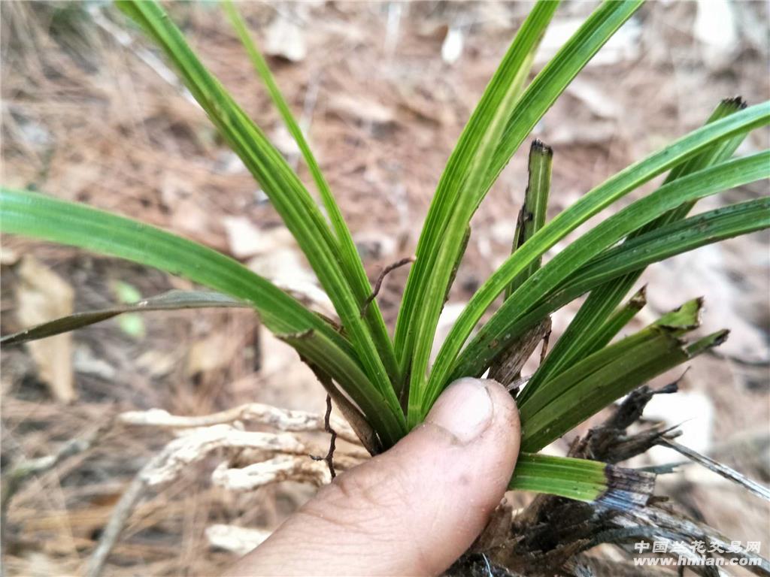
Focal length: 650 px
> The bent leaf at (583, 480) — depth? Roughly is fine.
Around 4 inches
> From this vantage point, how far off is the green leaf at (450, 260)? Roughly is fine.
Around 4 inches
